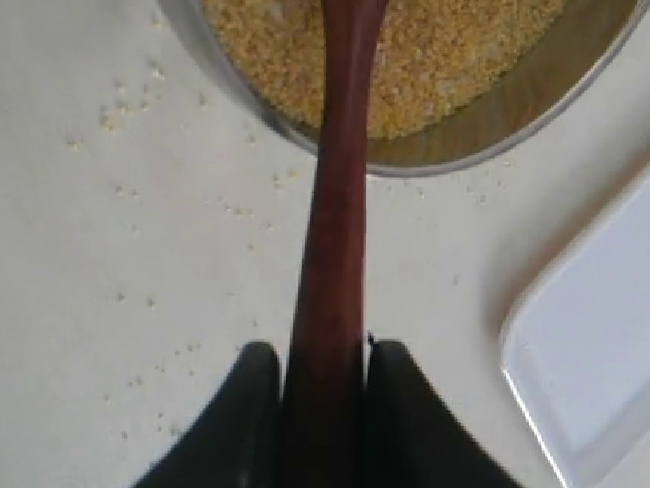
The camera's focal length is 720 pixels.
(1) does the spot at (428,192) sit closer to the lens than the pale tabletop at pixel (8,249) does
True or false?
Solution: False
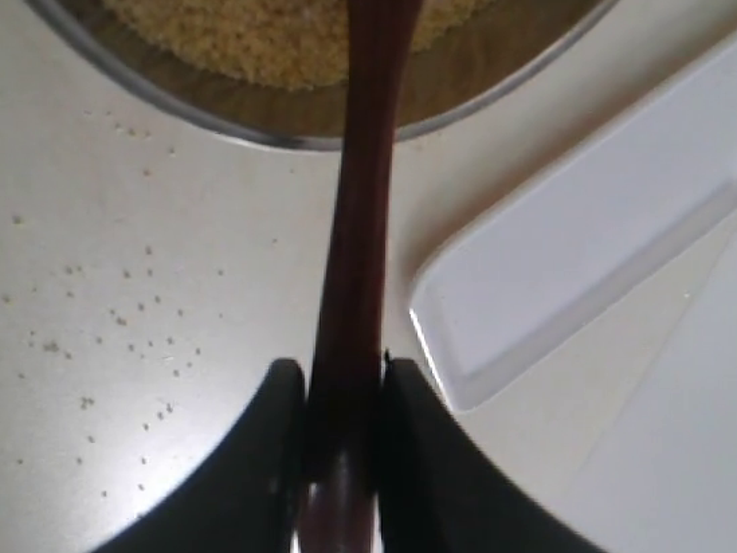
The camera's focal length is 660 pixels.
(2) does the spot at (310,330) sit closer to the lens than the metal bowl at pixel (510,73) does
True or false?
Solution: False
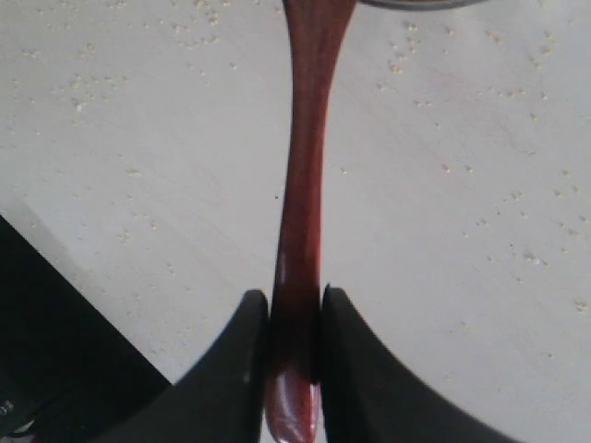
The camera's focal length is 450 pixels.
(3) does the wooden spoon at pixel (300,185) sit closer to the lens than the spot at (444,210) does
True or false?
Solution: True
